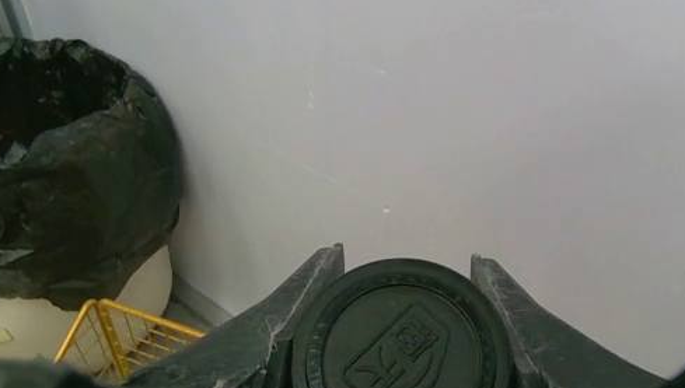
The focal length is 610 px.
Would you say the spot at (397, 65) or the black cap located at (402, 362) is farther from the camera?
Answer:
the spot at (397, 65)
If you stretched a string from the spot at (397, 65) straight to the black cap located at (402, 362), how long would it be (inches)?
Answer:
11.1 inches
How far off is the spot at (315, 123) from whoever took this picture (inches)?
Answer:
16.9 inches
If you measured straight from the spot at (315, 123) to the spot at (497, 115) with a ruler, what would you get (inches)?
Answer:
5.9 inches
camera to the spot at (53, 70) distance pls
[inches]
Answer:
24.0 inches
